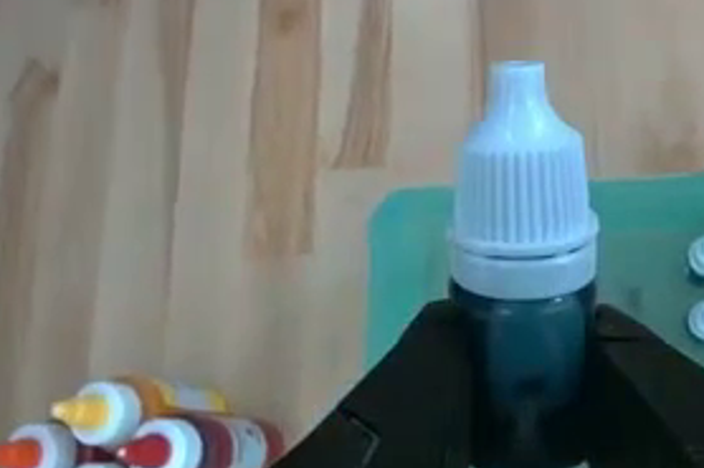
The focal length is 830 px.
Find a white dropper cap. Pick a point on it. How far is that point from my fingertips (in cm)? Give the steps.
Where the fingertips would meet: at (538, 347), depth ≈ 10.9 cm
White dropper cap: at (522, 213), depth ≈ 9.0 cm
Forward = object depth - fingertip depth = 9.0 - 10.9 = -1.9 cm
Right of the fingertips ≈ -0.3 cm
Down from the fingertips ≈ -1.8 cm
Distance = sqrt(forward^2 + right^2 + down^2) = sqrt((-1.9)^2 + (-0.3)^2 + (-1.8)^2) = 2.6 cm
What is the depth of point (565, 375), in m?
0.093
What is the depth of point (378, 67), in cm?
48.5
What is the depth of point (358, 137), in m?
0.475
